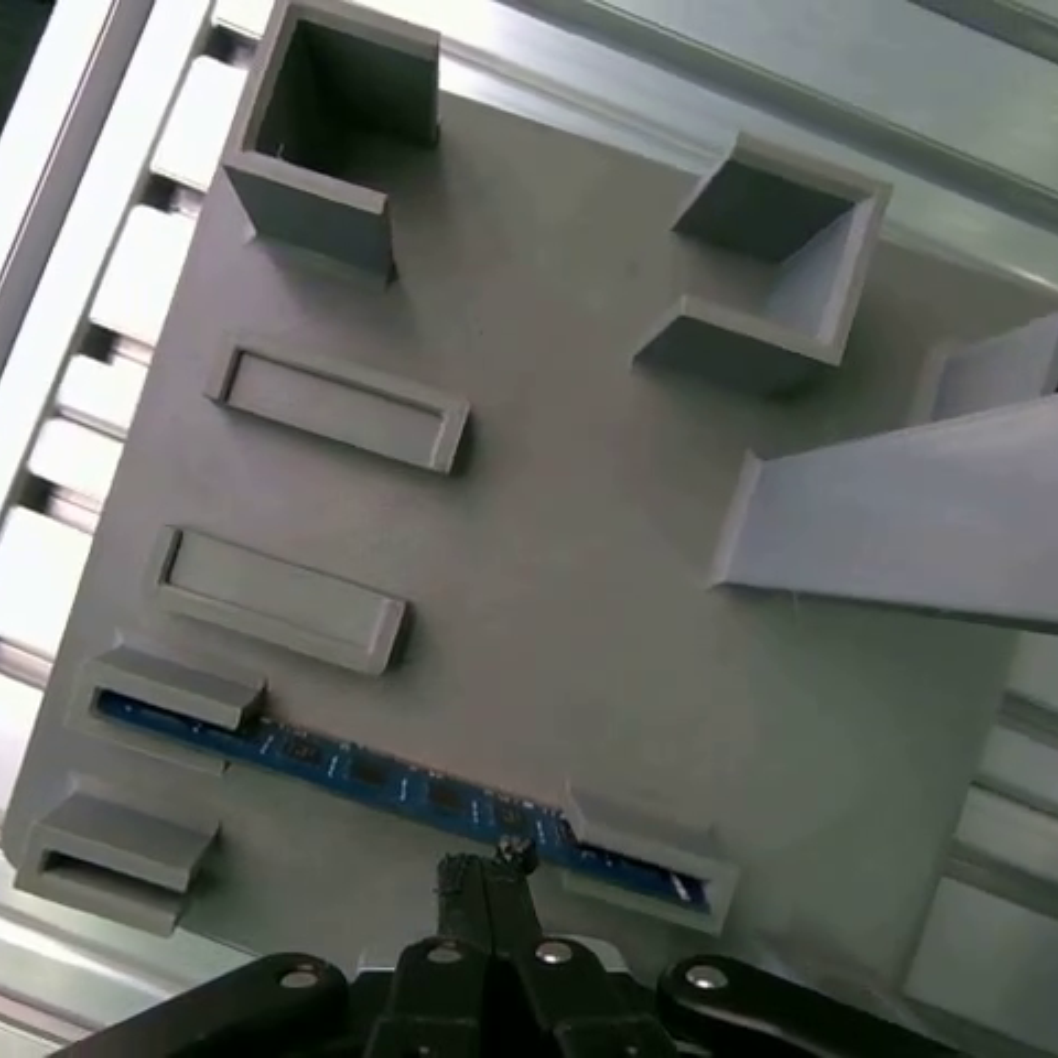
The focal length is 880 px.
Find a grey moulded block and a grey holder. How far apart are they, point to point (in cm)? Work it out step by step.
Grey moulded block: pixel (104, 858), depth ≈ 18.2 cm
Grey holder: pixel (779, 208), depth ≈ 18.1 cm
Difference in the image plane ≈ 19.6 cm
Depth difference = 18.2 − 18.1 = 0.1 cm
Total distance = √(difference in the image plane² + depth difference²) = √(19.6² + 0.1²) = 19.6 cm
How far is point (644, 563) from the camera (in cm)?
20.7
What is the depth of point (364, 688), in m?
0.206
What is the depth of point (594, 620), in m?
0.207
